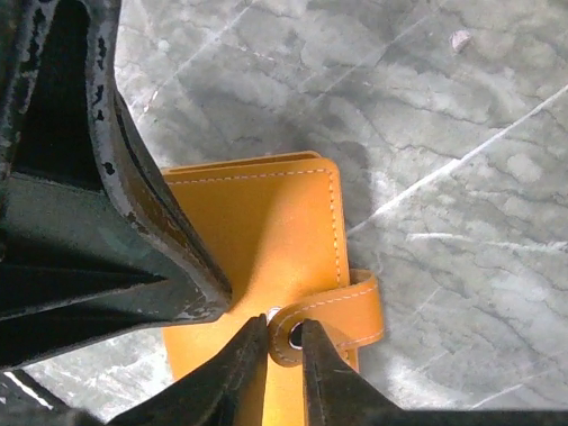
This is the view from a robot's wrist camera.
**Question:** Can you see if the strap at (344, 308) is left of the fingertips? Return JSON.
**Answer:** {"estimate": false}

**Question:** What forward advance puts the fingertips level with the strap at (344, 308), in centimetres? Return JSON.
**Answer:** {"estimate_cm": 0.7}

